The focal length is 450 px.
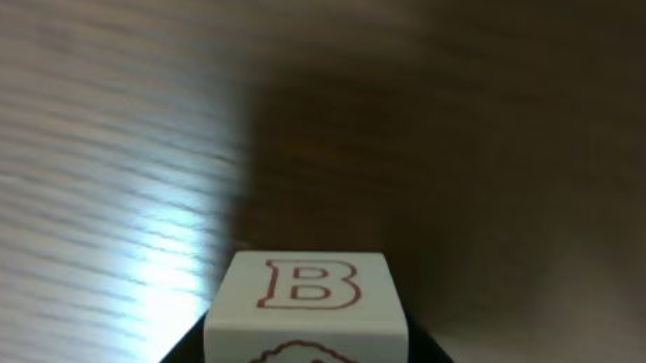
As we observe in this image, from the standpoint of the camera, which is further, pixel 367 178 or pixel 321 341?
pixel 367 178

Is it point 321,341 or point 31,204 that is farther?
point 31,204

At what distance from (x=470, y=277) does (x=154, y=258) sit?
2.61 inches

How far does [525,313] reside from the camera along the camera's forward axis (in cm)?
9.7

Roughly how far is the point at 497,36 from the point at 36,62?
0.088m

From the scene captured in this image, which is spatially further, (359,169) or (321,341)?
(359,169)

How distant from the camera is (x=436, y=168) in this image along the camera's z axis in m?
0.090

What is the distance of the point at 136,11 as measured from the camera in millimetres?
83

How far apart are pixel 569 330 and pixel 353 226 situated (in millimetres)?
51

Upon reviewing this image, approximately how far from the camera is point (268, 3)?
3.27 inches

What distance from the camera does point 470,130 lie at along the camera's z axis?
89 mm

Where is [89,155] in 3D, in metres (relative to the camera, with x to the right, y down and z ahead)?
(-0.047, -0.005, 0.089)

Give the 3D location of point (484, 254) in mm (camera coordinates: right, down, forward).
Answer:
(33, 15, 94)

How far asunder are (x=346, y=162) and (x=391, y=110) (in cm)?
1.3

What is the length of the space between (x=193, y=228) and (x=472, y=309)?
0.200ft

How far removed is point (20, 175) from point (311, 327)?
0.069m

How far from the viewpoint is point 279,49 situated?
85 mm

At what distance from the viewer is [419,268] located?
0.311 feet

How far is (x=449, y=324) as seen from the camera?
3.84 inches

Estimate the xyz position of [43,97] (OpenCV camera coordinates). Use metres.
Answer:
(-0.055, -0.017, 0.086)

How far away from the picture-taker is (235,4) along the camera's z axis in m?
0.083
